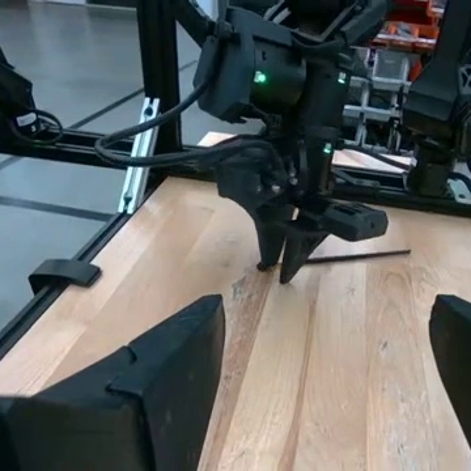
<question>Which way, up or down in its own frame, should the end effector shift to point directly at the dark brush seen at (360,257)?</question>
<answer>down</answer>
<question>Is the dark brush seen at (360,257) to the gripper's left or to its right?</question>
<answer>right</answer>
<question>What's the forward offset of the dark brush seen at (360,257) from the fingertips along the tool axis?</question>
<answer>about 13.1 in</answer>
